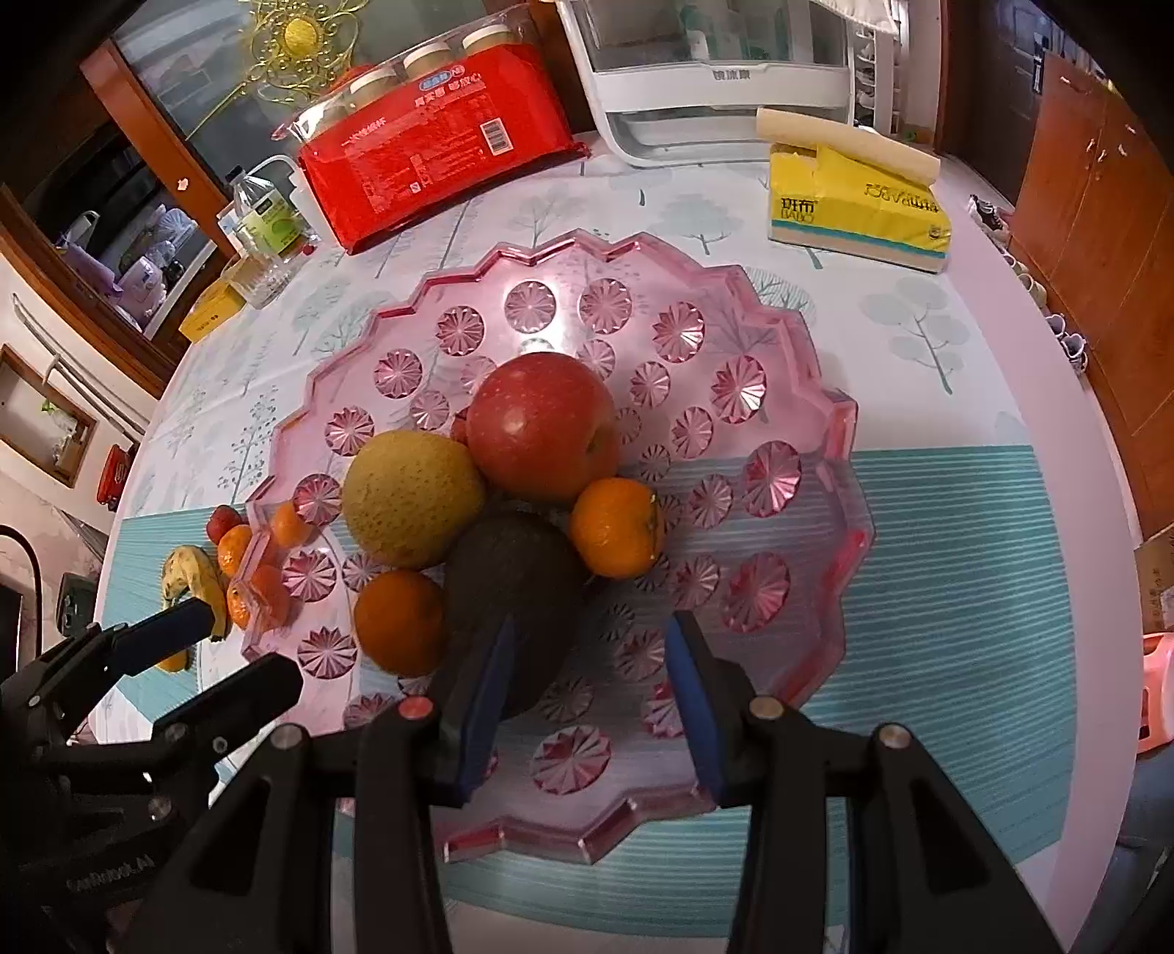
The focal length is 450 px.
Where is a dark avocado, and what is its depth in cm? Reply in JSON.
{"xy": [511, 564], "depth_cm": 15.3}
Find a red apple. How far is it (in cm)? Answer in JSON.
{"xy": [540, 428], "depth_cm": 16.6}
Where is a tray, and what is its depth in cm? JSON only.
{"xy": [739, 439], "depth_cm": 17.3}
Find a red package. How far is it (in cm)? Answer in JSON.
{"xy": [393, 144], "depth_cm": 32.0}
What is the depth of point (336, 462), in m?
0.219
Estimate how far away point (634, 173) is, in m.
0.345
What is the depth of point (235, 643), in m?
0.242
